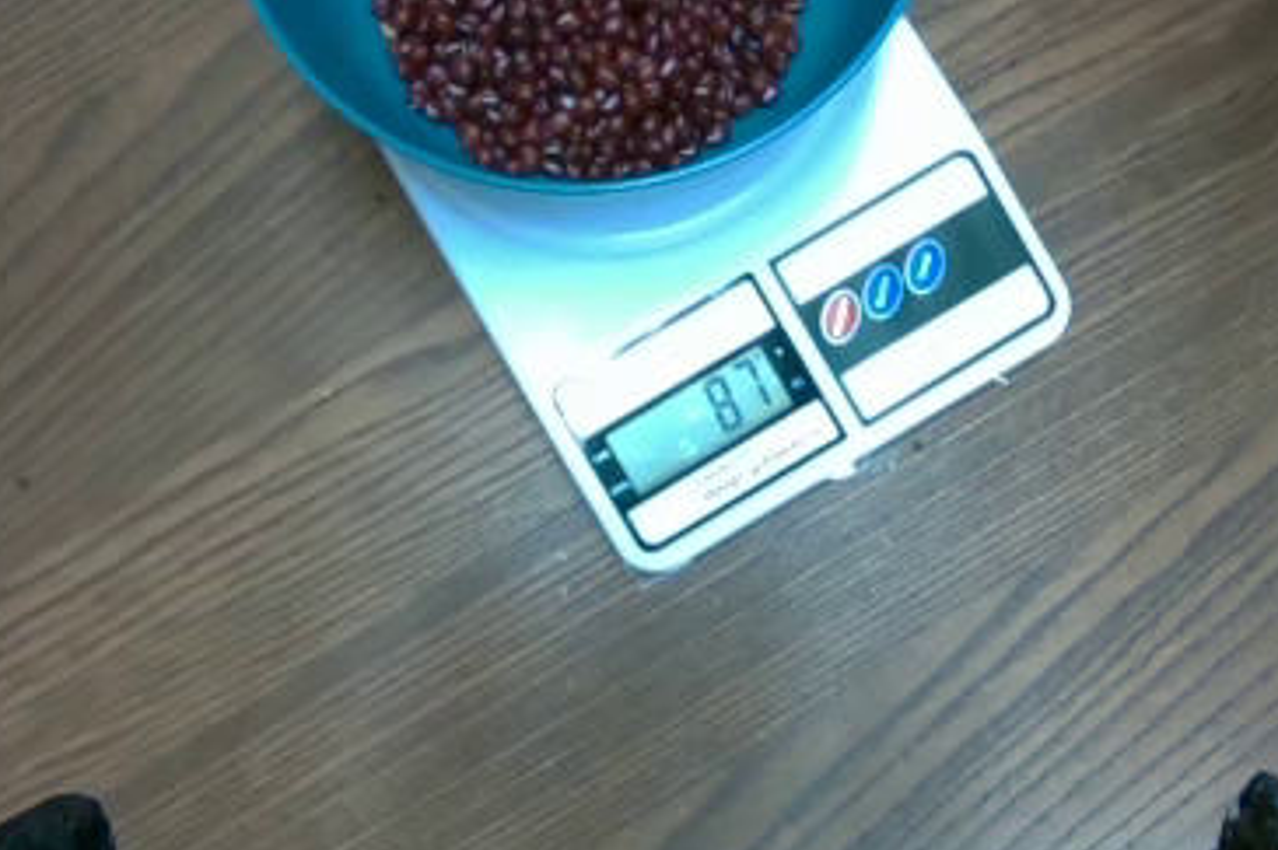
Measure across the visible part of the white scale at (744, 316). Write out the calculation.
True size ~ 15.3 cm
Edges: (516, 374), (972, 121)
Size in the image = sqrt((972 - 516)**2 + (374 - 121)**2) = 521 px
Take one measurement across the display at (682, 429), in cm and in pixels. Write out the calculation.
True size ~ 5.2 cm
Edges: (623, 464), (777, 374)
Size in the image = sqrt((777 - 623)**2 + (464 - 374)**2) = 178 px
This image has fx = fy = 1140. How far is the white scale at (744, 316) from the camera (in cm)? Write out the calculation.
Distance = focal length * true size / size in the image = 1140 * 15.3 / 521 = 33.5 cm
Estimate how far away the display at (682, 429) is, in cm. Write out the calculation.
Distance = focal length * true size / size in the image = 1140 * 5.2 / 178 = 33.3 cm
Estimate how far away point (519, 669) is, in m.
0.34
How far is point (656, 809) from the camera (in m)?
0.34
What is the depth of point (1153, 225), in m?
0.35
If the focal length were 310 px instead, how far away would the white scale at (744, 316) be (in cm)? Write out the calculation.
Distance = focal length * true size / size in the image = 310 * 15.3 / 521 = 9.1 cm
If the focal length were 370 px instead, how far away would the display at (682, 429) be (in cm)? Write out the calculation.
Distance = focal length * true size / size in the image = 370 * 5.2 / 178 = 10.8 cm
